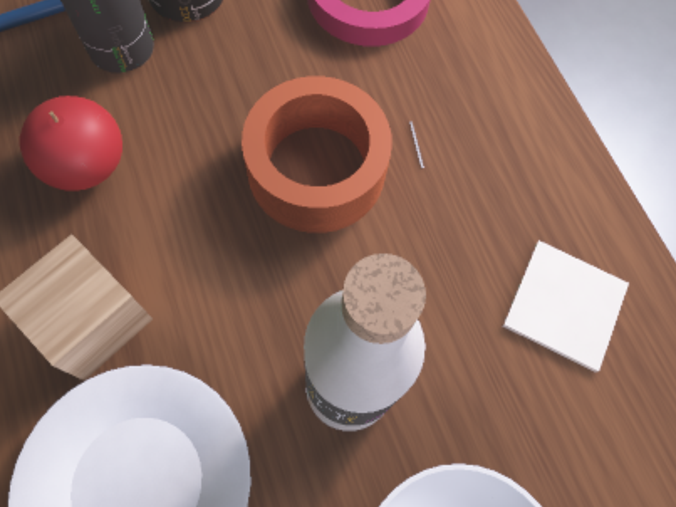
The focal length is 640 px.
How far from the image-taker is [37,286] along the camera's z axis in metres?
0.406

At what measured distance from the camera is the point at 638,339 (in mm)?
469

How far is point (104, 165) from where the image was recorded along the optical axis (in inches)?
18.07

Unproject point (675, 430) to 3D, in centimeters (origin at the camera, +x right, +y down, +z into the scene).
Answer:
(23.5, 12.3, 44.9)

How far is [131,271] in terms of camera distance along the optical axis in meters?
0.472

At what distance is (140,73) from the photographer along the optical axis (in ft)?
1.734

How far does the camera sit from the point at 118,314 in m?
0.410

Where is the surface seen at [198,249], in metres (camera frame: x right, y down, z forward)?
(-0.103, -0.004, 0.480)

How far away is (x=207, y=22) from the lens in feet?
1.798

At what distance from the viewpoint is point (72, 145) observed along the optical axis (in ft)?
1.442

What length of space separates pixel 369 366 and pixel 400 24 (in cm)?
34.7

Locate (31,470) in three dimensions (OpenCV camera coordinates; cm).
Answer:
(-18.9, 13.4, 41.3)

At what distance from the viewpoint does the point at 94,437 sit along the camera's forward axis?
16.92 inches
